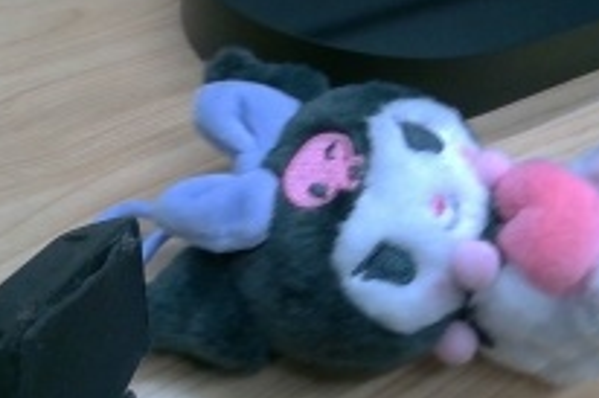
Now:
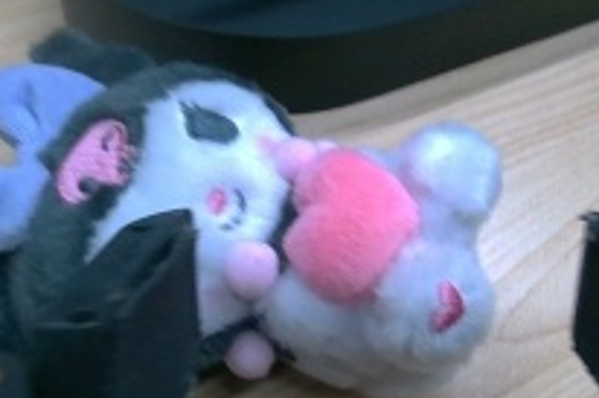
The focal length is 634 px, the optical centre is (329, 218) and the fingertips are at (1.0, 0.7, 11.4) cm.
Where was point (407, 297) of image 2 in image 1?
out of view
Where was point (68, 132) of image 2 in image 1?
[285, 143]
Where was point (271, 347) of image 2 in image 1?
[477, 335]
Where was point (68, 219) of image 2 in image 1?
[309, 220]
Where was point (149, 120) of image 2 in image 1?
[372, 133]
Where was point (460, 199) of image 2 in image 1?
out of view
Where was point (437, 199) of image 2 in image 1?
out of view
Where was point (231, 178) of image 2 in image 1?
[447, 184]
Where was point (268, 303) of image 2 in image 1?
[490, 295]
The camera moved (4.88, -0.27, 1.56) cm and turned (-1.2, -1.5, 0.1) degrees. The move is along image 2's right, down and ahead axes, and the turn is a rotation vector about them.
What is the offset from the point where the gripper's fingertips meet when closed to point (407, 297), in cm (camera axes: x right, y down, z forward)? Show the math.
Same point in image 1: out of view, so can't triangulate
Estimated depth ≈ 11.1 cm
Right of the camera = (x - centre x) * depth / focal length = (407 - 329) * 11.1 / 634 = 1.4 cm
Down from the camera = (y - centre y) * depth / focal length = (297 - 218) * 11.1 / 634 = 1.4 cm
Offset = (right, down, depth) - fingertips = (1.4, 1.4, 11.1) - (1.0, 0.7, 11.4) = (0.4, 0.7, -0.3) cm
Between the fingers? yes
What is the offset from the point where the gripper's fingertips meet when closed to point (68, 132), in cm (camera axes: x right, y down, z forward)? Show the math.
Same point in image 1: (285, 143)
Lens distortion: small
Corrected for the turn = (285, 143) rotated by (1.2, 1.5, -0.1) degrees = (301, 130)
Shift in x = 301 - 68 = 233 px
Pixels from centre = 301 - 329 = -28 px
Depth = (focal length * move right - pixels from centre * move ahead) / shift = (634 * 4.88 - (-28) * 1.56) / 233 = (3093.92 - (-43.68)) / 233 = 3137.6 / 233 = 13.5 cm
Right of the camera = (x - centre x) * depth / focal length = (68 - 329) * 13.5 / 634 = -5.6 cm
Down from the camera = (y - centre y) * depth / focal length = (132 - 218) * 13.5 / 634 = -1.8 cm
Offset = (right, down, depth) - fingertips = (-5.6, -1.8, 13.5) - (1.0, 0.7, 11.4) = (-6.6, -2.5, 2.1) cm
Between the fingers? no
